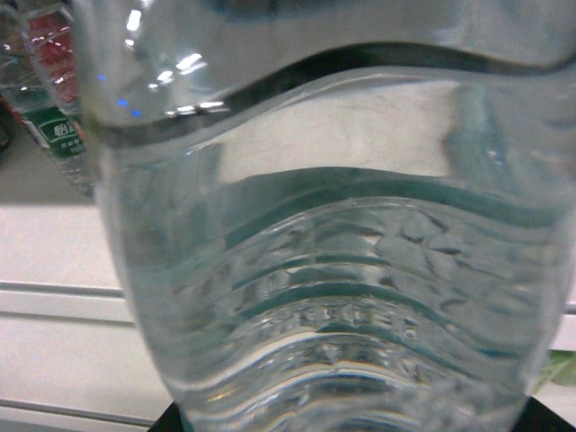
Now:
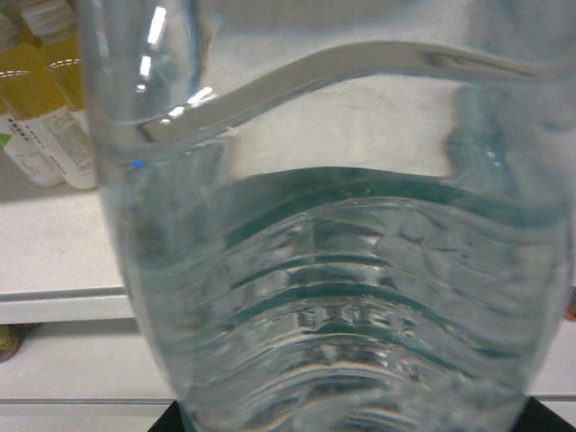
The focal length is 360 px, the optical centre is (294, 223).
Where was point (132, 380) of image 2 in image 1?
[14, 254]
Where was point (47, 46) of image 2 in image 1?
out of view
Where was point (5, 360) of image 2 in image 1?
out of view
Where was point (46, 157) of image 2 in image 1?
out of view
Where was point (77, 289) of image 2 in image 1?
out of view
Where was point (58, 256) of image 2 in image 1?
out of view
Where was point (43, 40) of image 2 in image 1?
out of view
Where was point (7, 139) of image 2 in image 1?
out of view
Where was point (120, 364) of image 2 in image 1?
[5, 234]
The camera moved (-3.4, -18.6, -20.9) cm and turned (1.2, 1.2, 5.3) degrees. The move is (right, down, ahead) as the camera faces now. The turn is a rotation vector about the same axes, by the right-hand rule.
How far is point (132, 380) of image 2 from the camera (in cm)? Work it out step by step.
In image 1: (14, 254)
Lens distortion: small
Without the rotation = (14, 254) rotated by (-1.2, -1.2, -5.3) degrees = (5, 289)
Disparity in x = 5 - 132 = -127 px
Pixels from centre = 5 - 294 = -289 px
Depth = (focal length * move right - pixels from centre * move ahead) / disparity = (360 * (-3.4) - (-289) * (-20.9)) / (-127) = (-1224 - 6040.1) / (-127) = -7264.1 / (-127) = 57.2 cm
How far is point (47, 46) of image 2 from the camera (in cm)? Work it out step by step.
In image 1: out of view, so can't triangulate
Estimated depth: about 32.9 cm
